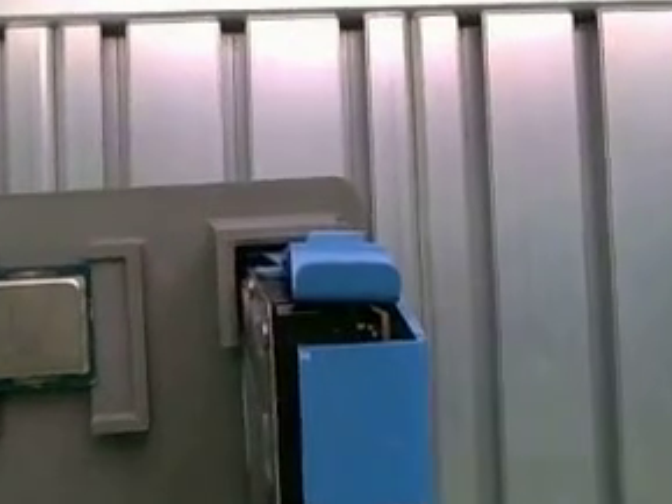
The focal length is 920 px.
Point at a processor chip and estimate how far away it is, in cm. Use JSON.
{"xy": [31, 310], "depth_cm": 27.8}
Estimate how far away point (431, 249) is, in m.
0.303
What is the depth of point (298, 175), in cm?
30.3
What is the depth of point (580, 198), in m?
0.307
